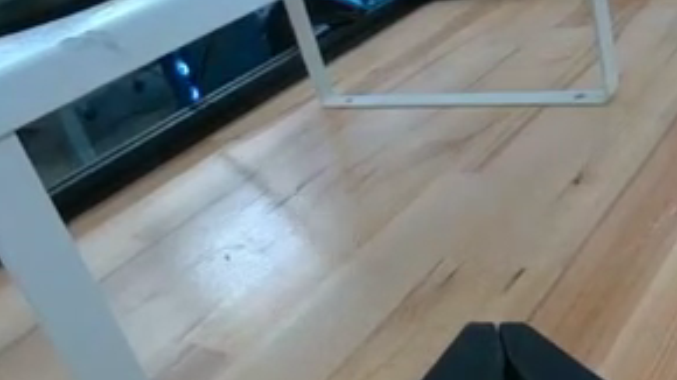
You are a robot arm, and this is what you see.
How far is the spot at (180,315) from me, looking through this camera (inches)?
14.0
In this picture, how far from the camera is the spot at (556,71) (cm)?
50.2
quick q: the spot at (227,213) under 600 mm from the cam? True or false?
true
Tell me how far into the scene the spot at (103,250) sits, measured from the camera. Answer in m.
0.453
